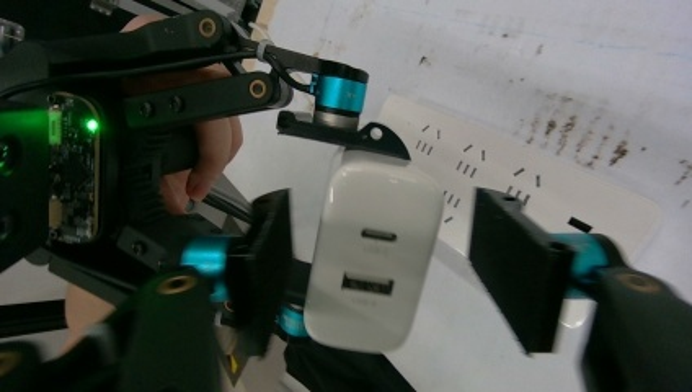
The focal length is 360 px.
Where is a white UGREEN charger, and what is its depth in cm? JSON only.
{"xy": [385, 201], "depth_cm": 6.4}
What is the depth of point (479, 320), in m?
0.27
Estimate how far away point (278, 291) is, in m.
0.11
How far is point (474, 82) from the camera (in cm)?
29.5
